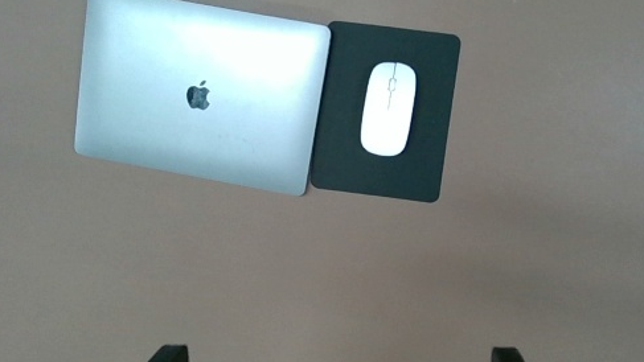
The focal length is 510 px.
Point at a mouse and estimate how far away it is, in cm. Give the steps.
Location: (392, 85)
Opposite edges: (381, 155), (395, 62)
Span in the image = sqrt((395 - 381)^2 + (155 - 62)^2) = 94 px
Real span: about 11.4 cm
Distance = focal length * real span / span in the image = 510 * 11.4 / 94 = 61.9 cm
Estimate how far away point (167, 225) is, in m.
0.67
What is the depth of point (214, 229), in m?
0.67
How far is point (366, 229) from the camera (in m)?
0.66
